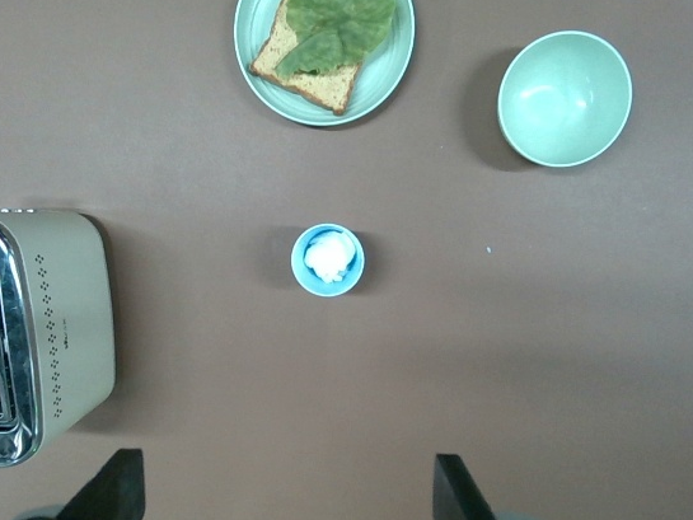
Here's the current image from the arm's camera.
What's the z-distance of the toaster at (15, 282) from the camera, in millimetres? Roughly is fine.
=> The distance from the camera to the toaster is 456 millimetres.
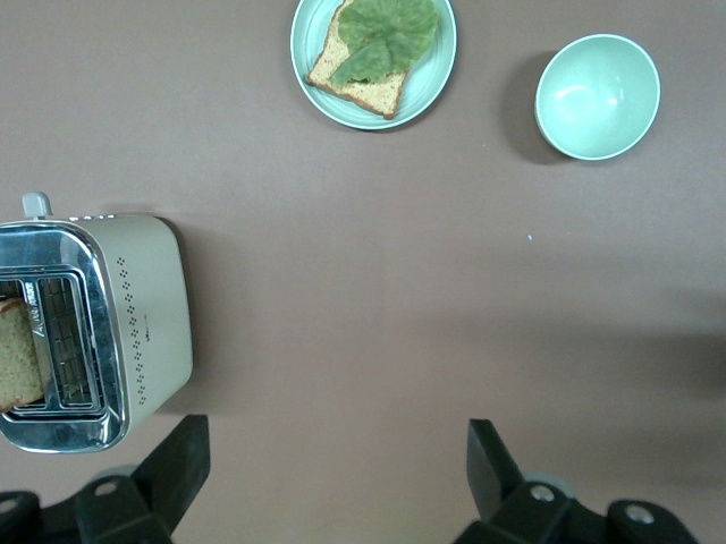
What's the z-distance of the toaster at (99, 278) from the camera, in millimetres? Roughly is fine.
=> The distance from the camera to the toaster is 442 millimetres.
